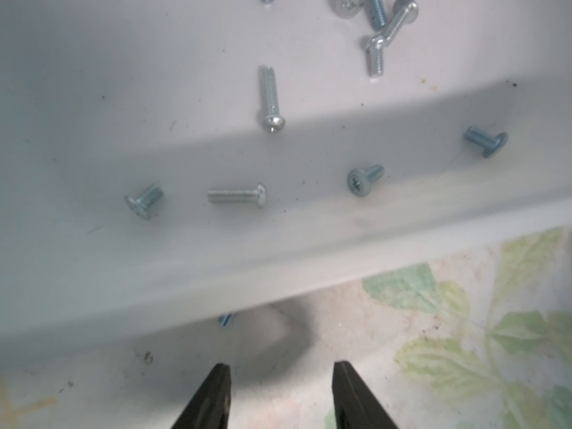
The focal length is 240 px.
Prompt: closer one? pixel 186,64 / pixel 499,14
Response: From the camera's viewpoint, the closer of pixel 186,64 and pixel 499,14 is pixel 186,64.

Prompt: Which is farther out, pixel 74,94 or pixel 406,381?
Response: Of pixel 74,94 and pixel 406,381, the camera is farther from pixel 406,381.

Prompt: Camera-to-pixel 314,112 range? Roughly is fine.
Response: The camera depth at pixel 314,112 is 109 mm.

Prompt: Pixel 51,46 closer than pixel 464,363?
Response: yep

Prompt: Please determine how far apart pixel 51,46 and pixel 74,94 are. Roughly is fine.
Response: A string stretched from pixel 51,46 to pixel 74,94 would measure 18 mm.

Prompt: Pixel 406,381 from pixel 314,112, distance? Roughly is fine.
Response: The actual distance between pixel 406,381 and pixel 314,112 is close to 131 mm.

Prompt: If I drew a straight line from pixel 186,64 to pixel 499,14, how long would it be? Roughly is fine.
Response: Pixel 186,64 and pixel 499,14 sit about 150 mm from each other.

